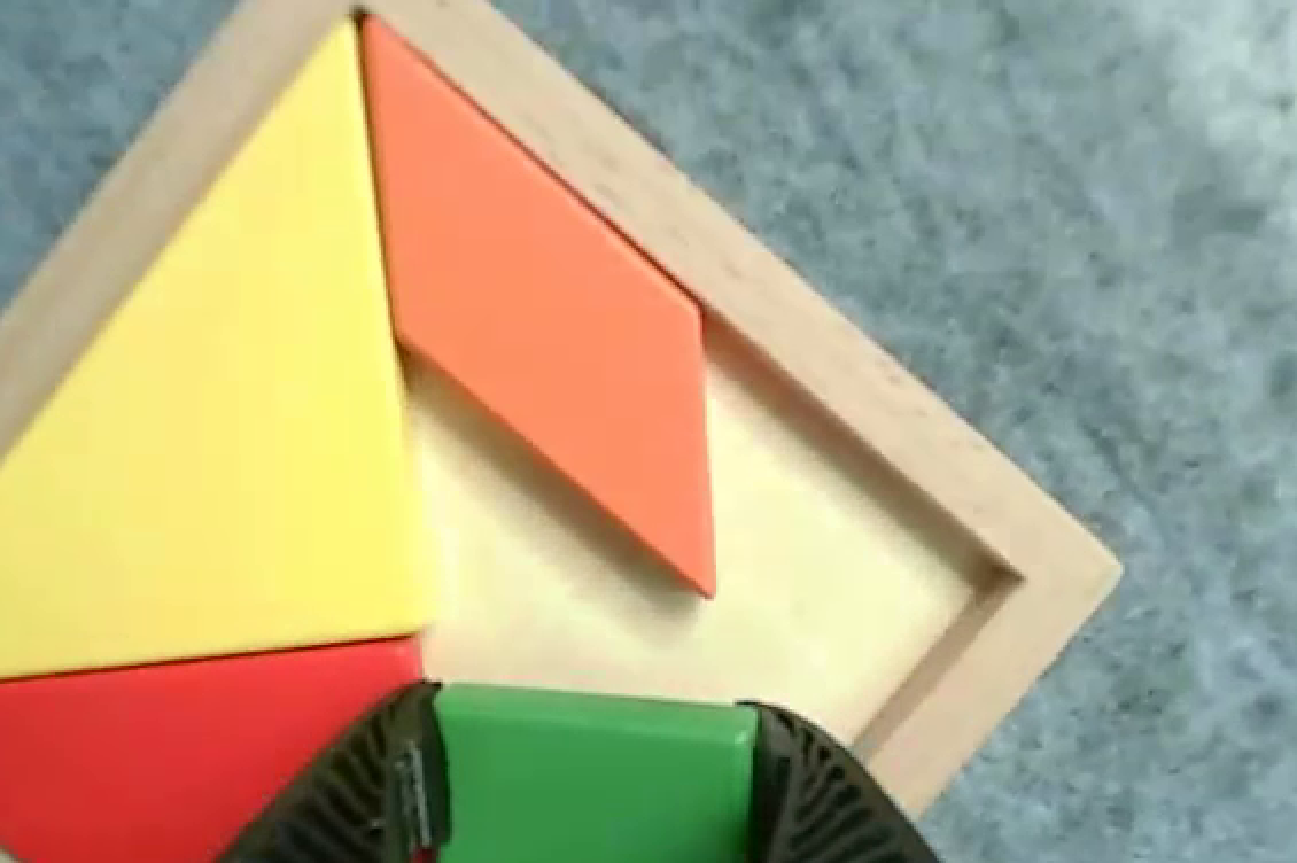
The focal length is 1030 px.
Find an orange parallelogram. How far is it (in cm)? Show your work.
Pixel: (542, 301)
Endpoints: (465, 391), (612, 226)
Apparent span = √((612 − 465)² + (391 − 226)²) = 221 px
Real span ≈ 2.5 cm
Distance from the camera = focal length × real span / apparent span = 1030 × 2.5 / 221 = 11.7 cm
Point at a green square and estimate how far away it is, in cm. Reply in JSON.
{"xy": [591, 850], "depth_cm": 11.3}
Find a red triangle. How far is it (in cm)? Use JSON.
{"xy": [125, 767], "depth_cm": 12.1}
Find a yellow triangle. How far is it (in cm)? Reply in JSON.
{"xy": [191, 460], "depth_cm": 11.8}
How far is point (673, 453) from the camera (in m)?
0.12
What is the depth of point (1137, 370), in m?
0.13
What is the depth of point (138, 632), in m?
0.12
